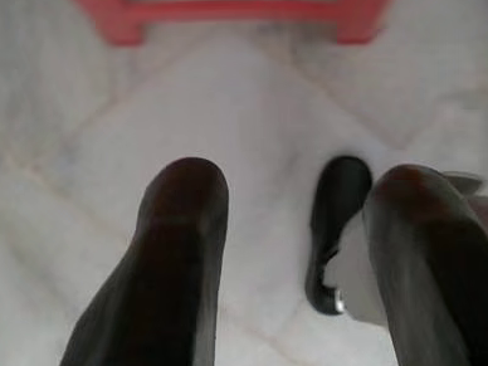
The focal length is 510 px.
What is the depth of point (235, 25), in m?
0.628
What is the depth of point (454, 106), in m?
0.639
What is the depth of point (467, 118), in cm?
64.1
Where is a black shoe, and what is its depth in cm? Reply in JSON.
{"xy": [345, 183], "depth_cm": 62.7}
